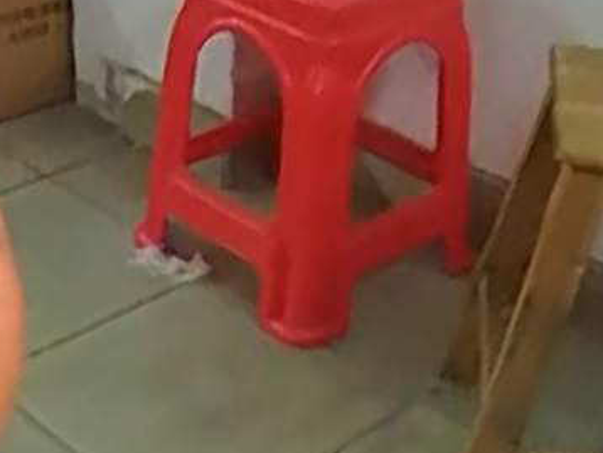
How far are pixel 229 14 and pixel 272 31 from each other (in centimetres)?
7.4

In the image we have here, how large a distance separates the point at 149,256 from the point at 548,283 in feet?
2.491

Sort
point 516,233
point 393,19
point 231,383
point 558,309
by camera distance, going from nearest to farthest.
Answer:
1. point 558,309
2. point 516,233
3. point 393,19
4. point 231,383

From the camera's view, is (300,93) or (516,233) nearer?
(516,233)

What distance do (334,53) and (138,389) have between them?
56.2cm

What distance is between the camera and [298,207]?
5.169ft

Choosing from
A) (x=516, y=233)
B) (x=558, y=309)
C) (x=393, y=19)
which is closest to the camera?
(x=558, y=309)

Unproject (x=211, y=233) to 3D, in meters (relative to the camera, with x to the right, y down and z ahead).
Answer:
(-0.127, 0.010, 1.687)

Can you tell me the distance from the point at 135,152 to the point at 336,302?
53.1 cm

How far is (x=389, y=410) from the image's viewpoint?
5.055 ft

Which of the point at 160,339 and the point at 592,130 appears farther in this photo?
the point at 160,339

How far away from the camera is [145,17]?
6.340 ft

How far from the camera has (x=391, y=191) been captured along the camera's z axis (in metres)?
1.779

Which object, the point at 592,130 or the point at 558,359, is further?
the point at 558,359

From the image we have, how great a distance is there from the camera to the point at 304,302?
1.600 meters

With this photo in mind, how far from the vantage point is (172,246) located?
1.766 m

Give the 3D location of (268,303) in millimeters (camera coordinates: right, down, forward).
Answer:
(-45, 106, 1637)

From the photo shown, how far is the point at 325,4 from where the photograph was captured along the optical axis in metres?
1.495

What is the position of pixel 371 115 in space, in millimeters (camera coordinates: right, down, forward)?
(108, -172, 1890)

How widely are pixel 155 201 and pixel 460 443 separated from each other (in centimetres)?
56.9

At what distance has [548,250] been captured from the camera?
1.160 m

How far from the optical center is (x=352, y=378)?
5.314 feet

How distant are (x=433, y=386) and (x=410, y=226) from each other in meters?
0.309
